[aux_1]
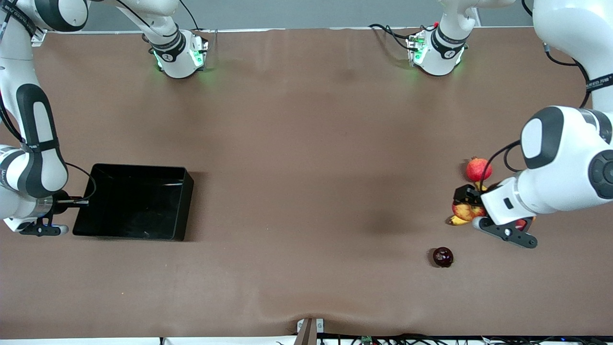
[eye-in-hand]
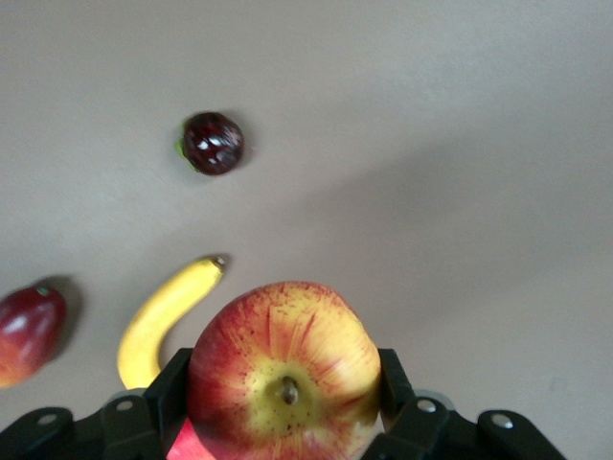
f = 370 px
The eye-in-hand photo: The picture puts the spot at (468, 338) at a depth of 0.473 m.
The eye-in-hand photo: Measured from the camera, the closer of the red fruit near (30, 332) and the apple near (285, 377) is the apple.
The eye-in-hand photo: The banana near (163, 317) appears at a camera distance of 0.389 m.
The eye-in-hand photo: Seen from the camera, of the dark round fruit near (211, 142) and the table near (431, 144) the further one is the table.
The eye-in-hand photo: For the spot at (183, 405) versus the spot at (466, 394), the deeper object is the spot at (466, 394).
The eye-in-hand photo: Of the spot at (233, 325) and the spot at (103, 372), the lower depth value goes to the spot at (233, 325).
